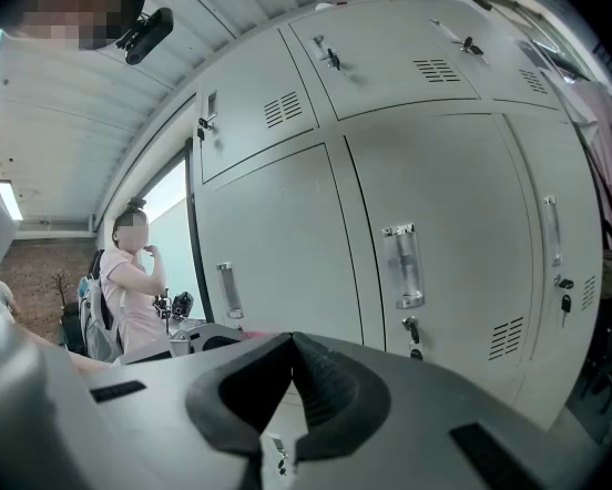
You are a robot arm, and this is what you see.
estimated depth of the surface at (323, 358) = 0.073m
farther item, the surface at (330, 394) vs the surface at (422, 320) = the surface at (422, 320)
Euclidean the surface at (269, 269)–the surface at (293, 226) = 0.079m
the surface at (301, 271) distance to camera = 0.246m
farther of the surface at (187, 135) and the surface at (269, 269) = the surface at (187, 135)
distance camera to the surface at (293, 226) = 0.250m
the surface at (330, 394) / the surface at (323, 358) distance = 0.018m
